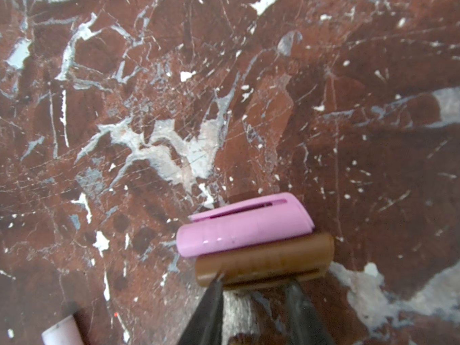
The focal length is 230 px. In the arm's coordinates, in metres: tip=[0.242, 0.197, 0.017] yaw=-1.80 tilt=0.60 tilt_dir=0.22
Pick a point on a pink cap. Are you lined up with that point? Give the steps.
Pink cap: pixel (244, 228)
Going straight down, the gripper lands at: (249, 288)
Gap right in the image ≈ -0.001 m
Gap up in the image ≈ 0.025 m
Image right, in the arm's axes = (cos(yaw), sin(yaw)) = (cos(-1.80), sin(-1.80)) = (-0.227, -0.974)
Image up, in the arm's axes = (-sin(yaw), cos(yaw)) = (0.974, -0.227)
Move = gap right · image right + gap up · image up = -0.001 · (-0.227, -0.974) + 0.025 · (0.974, -0.227) = (0.025, -0.005) m
Target = tip + move = (0.242, 0.197) + (0.025, -0.005) = (0.267, 0.192) m
Distance to move = √(0.025² + (-0.005)²) = 0.025 m
Lined up (within 0.02 m)? 0.025 ≥ 0.02, so no
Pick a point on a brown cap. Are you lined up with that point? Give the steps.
Brown cap: pixel (265, 259)
Going straight down, the gripper lands at: (249, 288)
Gap right in the image ≈ 0.008 m
Gap up in the image ≈ 0.013 m
Image right, in the arm's axes = (cos(yaw), sin(yaw)) = (cos(-1.80), sin(-1.80)) = (-0.227, -0.974)
Image up, in the arm's axes = (-sin(yaw), cos(yaw)) = (0.974, -0.227)
Move = gap right · image right + gap up · image up = 0.008 · (-0.227, -0.974) + 0.013 · (0.974, -0.227) = (0.011, -0.011) m
Target = tip + move = (0.242, 0.197) + (0.011, -0.011) = (0.253, 0.186) m
Distance to move = √(0.011² + (-0.011)²) = 0.016 m
Lined up (within 0.02 m)? 0.016 < 0.02, so yes
